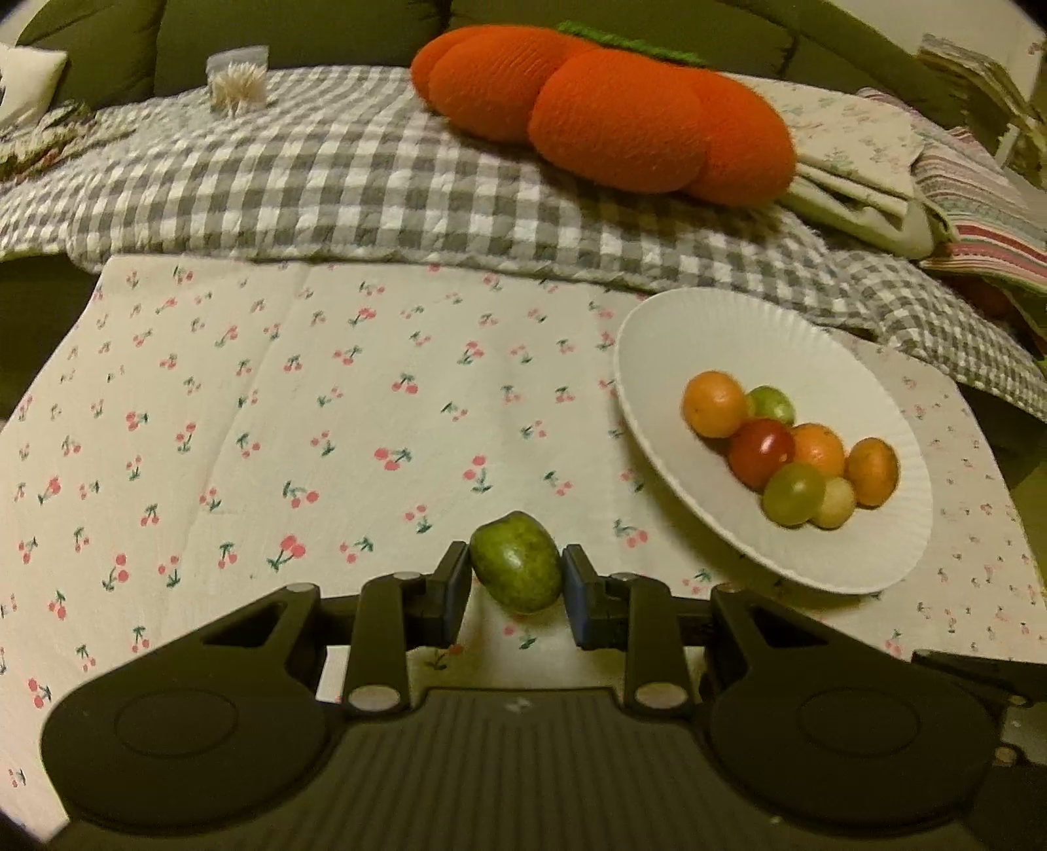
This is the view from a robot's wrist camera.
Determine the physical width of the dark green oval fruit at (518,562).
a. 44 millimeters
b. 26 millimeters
b
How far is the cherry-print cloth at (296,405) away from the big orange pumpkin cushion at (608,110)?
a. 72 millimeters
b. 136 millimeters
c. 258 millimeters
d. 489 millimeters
c
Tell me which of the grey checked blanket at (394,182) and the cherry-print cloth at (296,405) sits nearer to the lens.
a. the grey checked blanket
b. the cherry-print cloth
b
